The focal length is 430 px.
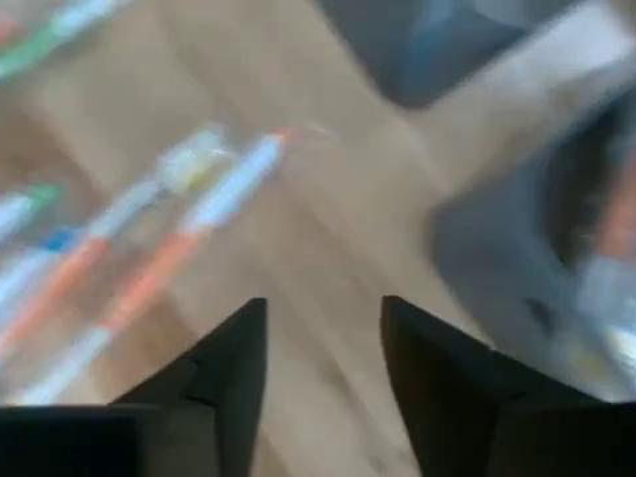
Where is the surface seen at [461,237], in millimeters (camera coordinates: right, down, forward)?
(70, 0, 213)

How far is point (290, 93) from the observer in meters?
0.20

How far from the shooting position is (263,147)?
0.20 m

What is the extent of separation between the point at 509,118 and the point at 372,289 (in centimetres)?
11.7

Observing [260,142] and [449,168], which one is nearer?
[260,142]

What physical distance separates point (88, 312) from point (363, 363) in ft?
0.40

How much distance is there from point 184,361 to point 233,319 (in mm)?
20

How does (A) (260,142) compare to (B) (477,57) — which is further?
(B) (477,57)

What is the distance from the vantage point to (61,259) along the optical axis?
0.17 metres

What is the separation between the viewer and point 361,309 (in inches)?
7.77

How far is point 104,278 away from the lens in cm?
17.2

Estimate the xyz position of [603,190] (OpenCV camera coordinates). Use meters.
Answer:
(0.139, -0.024, 0.217)

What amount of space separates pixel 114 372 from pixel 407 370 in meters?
0.13

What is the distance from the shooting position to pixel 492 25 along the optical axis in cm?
23.2

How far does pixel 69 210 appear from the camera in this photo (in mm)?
171

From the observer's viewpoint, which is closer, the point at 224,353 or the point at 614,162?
the point at 224,353

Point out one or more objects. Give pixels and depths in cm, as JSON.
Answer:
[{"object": "orange-and-white toothbrush", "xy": [176, 239], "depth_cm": 18.1}]

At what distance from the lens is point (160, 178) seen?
0.18m
